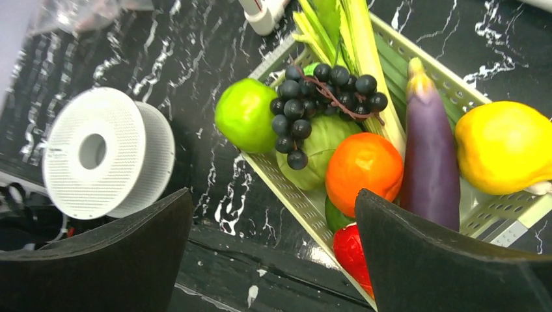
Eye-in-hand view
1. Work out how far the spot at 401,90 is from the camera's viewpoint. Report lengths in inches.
roughly 11.4 in
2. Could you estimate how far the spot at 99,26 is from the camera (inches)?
roughly 19.3 in
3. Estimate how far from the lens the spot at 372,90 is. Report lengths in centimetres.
roughly 24.6 cm
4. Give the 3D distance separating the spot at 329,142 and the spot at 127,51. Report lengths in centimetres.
roughly 44.5 cm
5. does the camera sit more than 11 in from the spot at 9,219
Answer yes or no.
yes
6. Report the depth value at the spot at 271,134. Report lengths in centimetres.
roughly 28.9 cm
